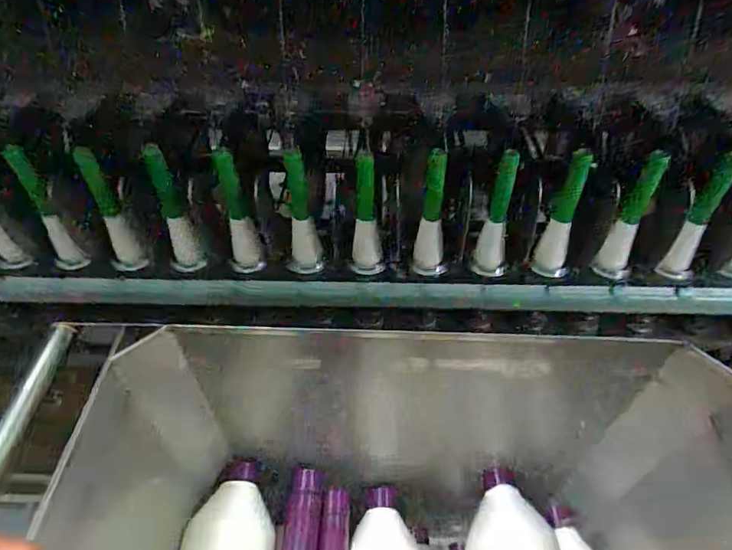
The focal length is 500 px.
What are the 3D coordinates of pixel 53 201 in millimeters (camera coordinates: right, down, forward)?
(-346, -82, 555)

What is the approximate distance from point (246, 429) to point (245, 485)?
0.310 feet

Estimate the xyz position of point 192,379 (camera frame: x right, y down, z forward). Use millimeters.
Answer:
(-182, 110, 531)

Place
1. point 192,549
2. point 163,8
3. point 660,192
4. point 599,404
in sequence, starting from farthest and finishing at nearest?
1. point 192,549
2. point 599,404
3. point 660,192
4. point 163,8

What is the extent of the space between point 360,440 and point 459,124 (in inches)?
15.91

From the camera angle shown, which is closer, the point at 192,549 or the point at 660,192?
the point at 660,192

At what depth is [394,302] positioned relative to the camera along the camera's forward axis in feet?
1.852

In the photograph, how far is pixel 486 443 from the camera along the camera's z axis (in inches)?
25.56

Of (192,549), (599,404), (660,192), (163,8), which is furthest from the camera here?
(192,549)

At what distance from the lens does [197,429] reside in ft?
1.931

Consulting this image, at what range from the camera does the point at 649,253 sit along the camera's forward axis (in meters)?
0.527

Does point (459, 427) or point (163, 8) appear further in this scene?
point (459, 427)

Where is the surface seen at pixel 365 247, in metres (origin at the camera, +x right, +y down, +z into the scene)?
(0.000, -0.031, 0.560)

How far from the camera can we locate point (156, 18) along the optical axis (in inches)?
17.74

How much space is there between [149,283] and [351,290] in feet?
0.756

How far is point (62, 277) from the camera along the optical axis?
578mm

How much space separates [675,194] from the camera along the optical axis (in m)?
0.485

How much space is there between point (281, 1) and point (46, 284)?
16.20 inches

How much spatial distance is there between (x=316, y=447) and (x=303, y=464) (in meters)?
0.037

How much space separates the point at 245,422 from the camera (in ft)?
1.974

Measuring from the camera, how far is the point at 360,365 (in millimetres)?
511

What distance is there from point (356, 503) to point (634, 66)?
0.628 meters

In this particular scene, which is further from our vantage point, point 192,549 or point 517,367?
point 192,549
